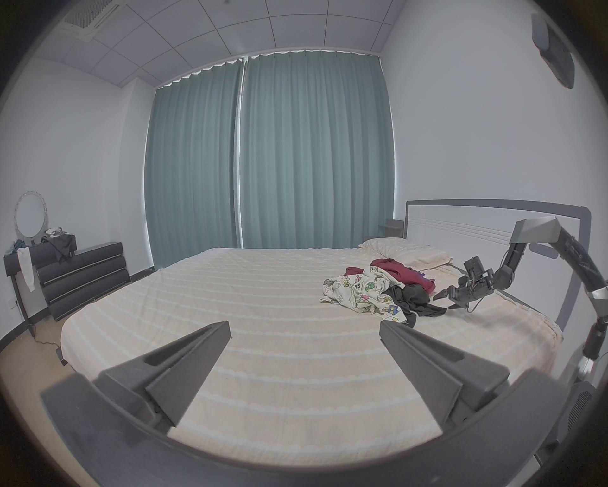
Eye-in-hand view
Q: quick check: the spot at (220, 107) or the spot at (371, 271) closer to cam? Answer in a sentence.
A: In this photo, of the spot at (220, 107) and the spot at (371, 271), the one closer to the camera is the spot at (371, 271).
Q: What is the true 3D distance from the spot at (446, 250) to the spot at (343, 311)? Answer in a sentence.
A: The segment joining the spot at (446, 250) and the spot at (343, 311) has a length of 92.5 centimetres.
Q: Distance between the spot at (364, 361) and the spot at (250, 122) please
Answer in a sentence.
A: The direct distance between the spot at (364, 361) and the spot at (250, 122) works out to 223.6 centimetres.
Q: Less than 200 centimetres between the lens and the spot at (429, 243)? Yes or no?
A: Yes.
